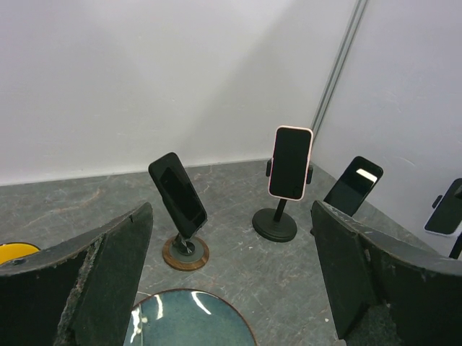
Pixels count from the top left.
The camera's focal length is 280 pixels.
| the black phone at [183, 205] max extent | 15.0 centimetres. |
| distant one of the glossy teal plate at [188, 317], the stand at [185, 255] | The stand. |
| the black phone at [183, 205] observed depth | 51.5 centimetres. |
